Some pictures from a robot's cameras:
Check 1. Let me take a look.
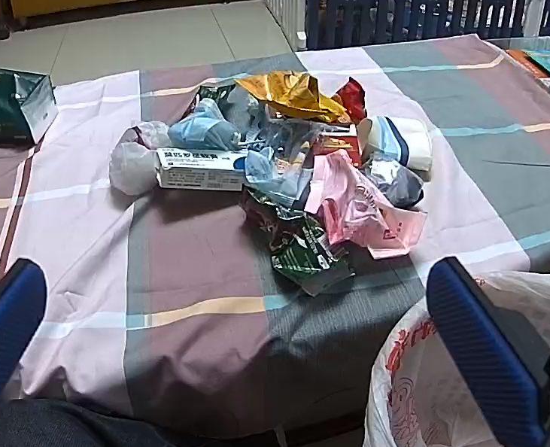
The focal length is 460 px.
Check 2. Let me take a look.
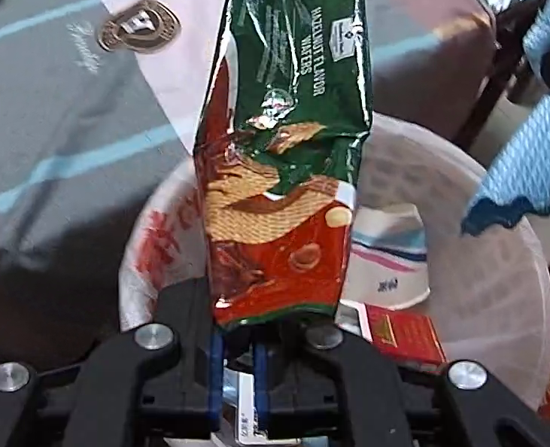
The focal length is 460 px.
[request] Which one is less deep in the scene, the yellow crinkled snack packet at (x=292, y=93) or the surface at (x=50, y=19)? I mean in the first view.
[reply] yellow crinkled snack packet at (x=292, y=93)
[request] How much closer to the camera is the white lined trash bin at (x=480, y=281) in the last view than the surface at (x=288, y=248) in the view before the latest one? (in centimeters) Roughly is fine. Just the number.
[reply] 8
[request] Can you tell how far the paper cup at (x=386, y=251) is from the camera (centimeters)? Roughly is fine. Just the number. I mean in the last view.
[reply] 36
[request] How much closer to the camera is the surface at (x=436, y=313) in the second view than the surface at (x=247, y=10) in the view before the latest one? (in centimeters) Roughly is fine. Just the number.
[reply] 188
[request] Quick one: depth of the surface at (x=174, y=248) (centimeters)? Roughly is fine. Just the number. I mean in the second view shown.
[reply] 30
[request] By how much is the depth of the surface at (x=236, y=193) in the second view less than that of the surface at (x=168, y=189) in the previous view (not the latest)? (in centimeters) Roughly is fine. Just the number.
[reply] 42
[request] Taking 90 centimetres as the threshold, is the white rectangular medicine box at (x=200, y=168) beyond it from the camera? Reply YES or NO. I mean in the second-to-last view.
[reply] NO
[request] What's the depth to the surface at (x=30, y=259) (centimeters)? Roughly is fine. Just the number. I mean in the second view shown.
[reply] 27
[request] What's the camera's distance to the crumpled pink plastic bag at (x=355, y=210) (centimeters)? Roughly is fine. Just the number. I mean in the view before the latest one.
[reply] 42
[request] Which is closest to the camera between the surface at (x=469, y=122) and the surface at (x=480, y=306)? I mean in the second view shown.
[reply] surface at (x=480, y=306)
